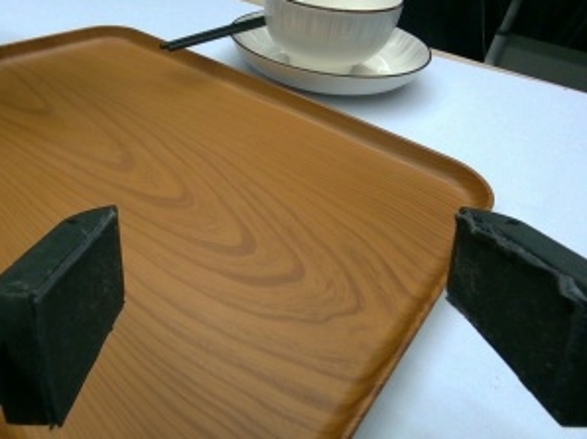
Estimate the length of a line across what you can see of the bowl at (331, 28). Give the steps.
True span ≈ 9.9 cm
Edges: (266, 18), (392, 27)
Apparent span = √((392 − 266)² + (27 − 18)²) = 126 px
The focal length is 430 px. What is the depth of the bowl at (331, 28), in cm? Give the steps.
Distance from the camera = focal length × true span ÷ apparent span = 430 × 9.9 ÷ 126 = 33.8 cm
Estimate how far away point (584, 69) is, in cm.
128.0
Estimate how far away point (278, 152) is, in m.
0.276
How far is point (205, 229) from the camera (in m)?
0.214
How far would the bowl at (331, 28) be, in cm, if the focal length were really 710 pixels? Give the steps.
Distance from the camera = focal length × true span ÷ apparent span = 710 × 9.9 ÷ 126 = 55.8 cm
